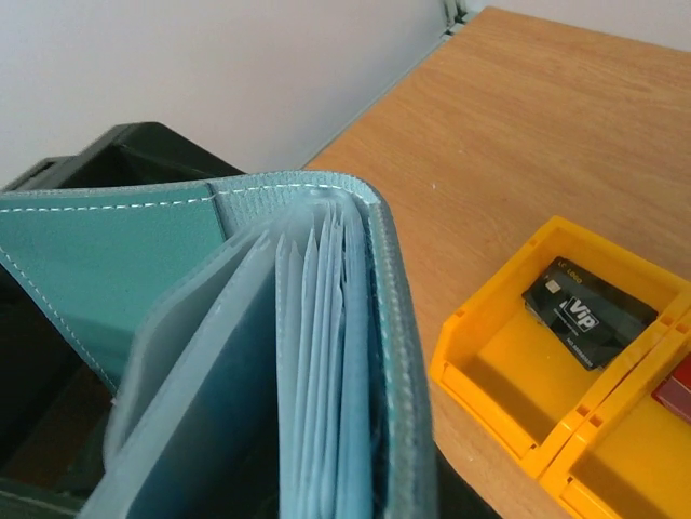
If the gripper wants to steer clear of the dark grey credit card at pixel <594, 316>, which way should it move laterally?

Left

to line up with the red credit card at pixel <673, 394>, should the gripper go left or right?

Right

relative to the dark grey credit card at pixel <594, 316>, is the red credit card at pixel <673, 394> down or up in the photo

Down

